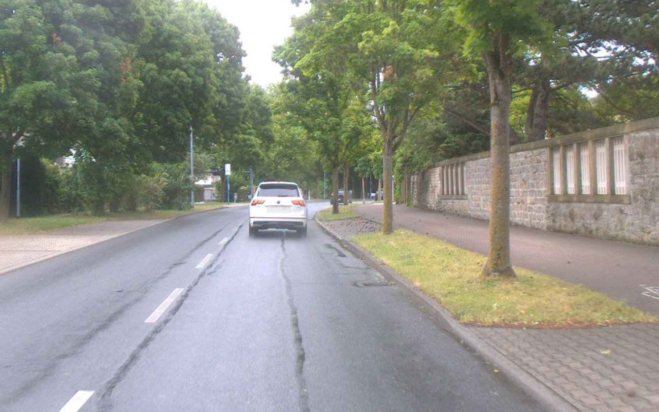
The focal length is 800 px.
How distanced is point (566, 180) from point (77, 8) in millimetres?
15169

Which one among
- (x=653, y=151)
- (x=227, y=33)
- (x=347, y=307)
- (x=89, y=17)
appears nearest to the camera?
(x=347, y=307)

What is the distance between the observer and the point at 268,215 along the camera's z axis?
2368 cm

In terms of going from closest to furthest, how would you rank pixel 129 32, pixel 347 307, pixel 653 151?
pixel 347 307, pixel 653 151, pixel 129 32

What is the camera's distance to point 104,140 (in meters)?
25.1

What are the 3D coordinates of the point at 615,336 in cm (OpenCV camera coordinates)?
(276, 120, 789)

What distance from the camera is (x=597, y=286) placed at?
35.2 feet

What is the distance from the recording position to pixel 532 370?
22.4 feet

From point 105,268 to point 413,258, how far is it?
5.85 metres

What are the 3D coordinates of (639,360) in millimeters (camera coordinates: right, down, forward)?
(2593, 1232, 6850)

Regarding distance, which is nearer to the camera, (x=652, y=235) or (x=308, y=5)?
(x=652, y=235)

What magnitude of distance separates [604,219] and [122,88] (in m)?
15.7

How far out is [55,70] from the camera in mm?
22808

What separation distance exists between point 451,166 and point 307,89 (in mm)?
10218

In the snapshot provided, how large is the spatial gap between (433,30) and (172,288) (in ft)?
42.4

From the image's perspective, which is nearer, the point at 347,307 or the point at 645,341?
the point at 645,341

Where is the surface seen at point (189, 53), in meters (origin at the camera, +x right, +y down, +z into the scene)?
(-6.30, -6.53, 35.31)

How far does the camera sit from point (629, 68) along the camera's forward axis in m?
30.5

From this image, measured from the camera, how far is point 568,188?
821 inches

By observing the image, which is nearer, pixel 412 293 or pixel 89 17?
pixel 412 293

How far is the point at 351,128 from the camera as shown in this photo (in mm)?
38283

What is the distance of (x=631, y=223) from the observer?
56.2 feet

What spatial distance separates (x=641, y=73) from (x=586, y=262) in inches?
724
